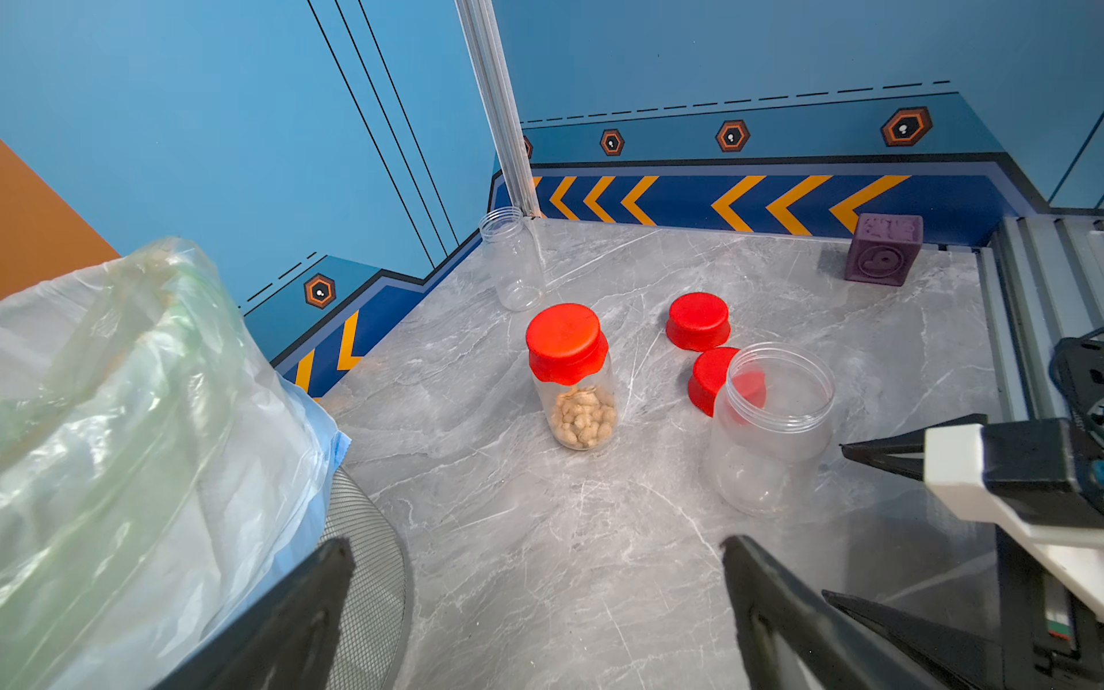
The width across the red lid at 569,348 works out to 6.2cm.
